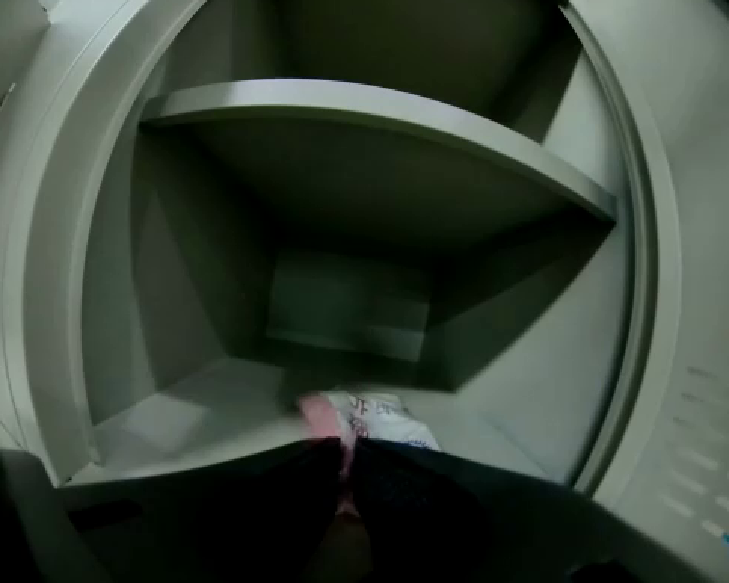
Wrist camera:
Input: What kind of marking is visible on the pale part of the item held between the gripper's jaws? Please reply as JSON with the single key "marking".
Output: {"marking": "printed characters"}
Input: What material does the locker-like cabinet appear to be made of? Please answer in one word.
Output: Metal
Input: What's the range from the camera to point (426, 358)?
Output: That's 40.8 centimeters.
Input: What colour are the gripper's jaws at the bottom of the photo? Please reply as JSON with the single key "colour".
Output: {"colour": "black"}
Input: What distance is point (210, 354) from the camera at?
Output: I'd estimate 23.0 centimeters.
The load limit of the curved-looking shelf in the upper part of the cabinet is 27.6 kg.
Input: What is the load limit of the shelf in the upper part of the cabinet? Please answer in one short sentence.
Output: The load limit of the shelf is 27.6 kg.
Input: Any idea how far point (341, 298) is from the locker shelf seen at (378, 118)?
Output: Close to 36.4 centimeters.
